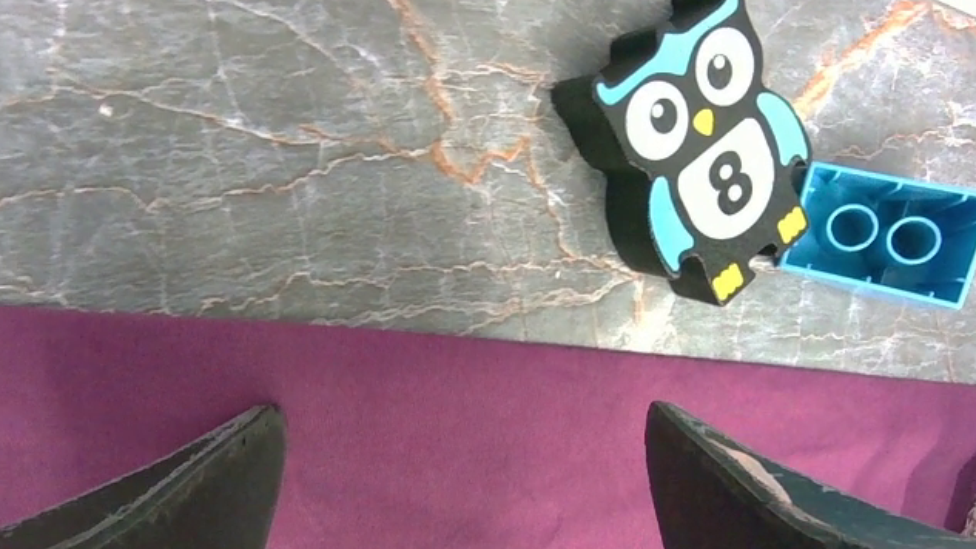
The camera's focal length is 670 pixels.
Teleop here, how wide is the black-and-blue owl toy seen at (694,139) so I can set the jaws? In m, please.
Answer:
0.05
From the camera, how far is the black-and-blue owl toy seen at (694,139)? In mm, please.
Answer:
159
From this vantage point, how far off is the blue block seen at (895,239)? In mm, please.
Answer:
196
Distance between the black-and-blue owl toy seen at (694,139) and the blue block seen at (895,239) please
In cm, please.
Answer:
8
